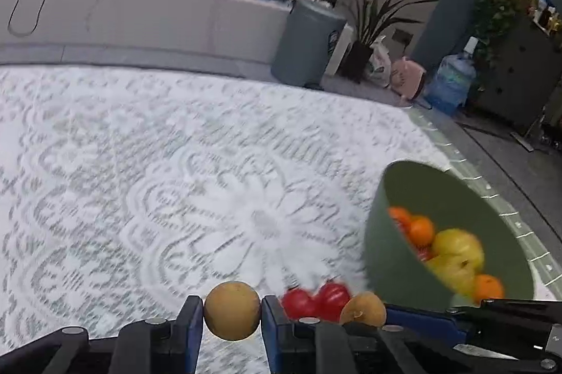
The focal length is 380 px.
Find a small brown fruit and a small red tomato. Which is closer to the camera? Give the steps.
Small brown fruit: at (232, 303), depth ≈ 14.9 cm
Small red tomato: at (298, 303), depth ≈ 27.6 cm
Comparison: 14.9 < 27.6
Closer to the camera: small brown fruit
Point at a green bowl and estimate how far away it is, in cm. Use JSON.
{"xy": [400, 278], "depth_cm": 28.4}
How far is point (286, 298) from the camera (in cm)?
28.3
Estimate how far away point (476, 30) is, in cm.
215.0
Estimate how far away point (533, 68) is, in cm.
229.2
